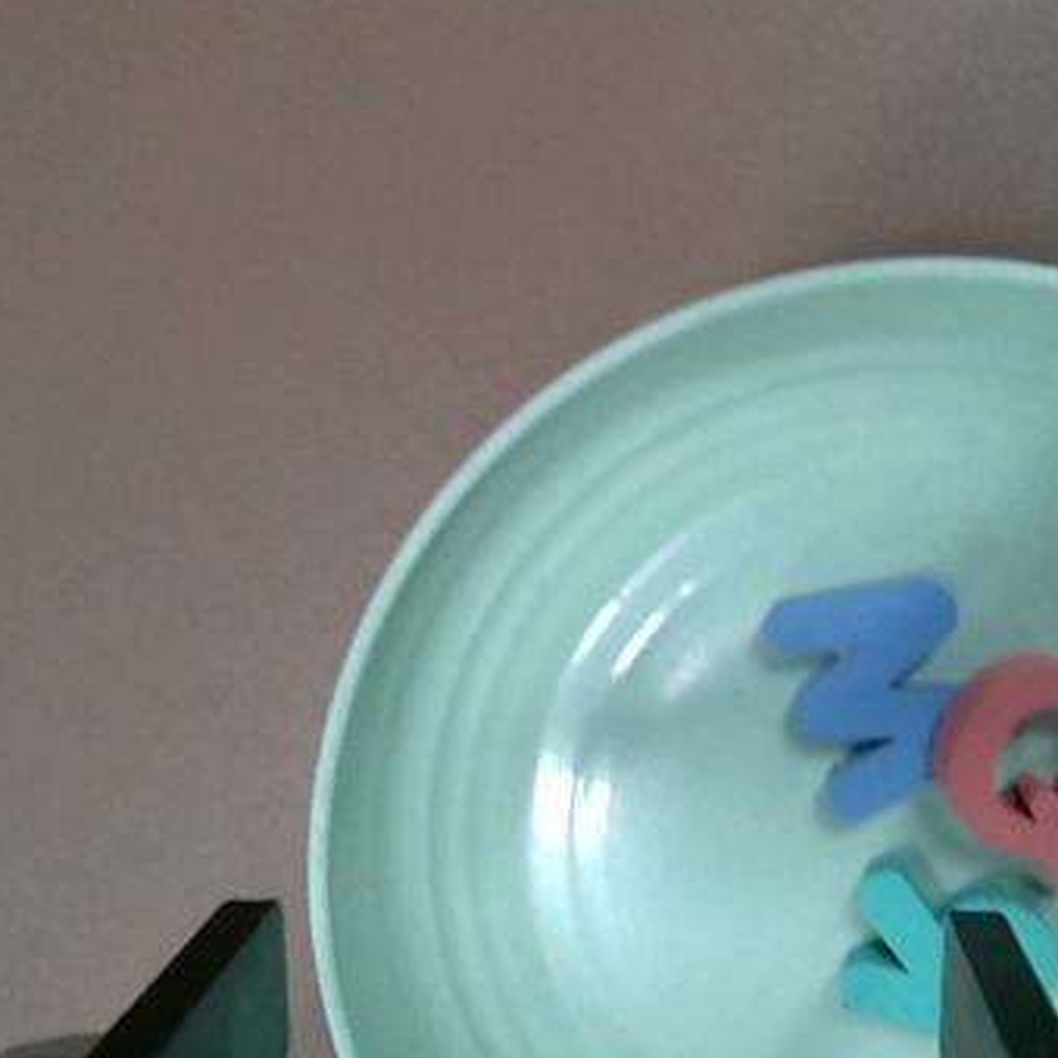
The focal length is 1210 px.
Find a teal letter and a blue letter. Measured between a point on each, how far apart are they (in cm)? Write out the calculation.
Teal letter: pixel (909, 947), depth: about 20.5 cm
Blue letter: pixel (862, 685), depth: about 20.3 cm
Gap in the image plane: about 4.6 cm
Depth gap = 20.5 - 20.3 = 0.2 cm
Straight-line distance = sqrt(gap in the image plane^2 + depth gap^2) = sqrt(4.6^2 + 0.2^2) = 4.6 cm
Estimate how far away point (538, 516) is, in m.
0.21
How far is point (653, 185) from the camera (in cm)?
21.7
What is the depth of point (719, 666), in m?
0.21
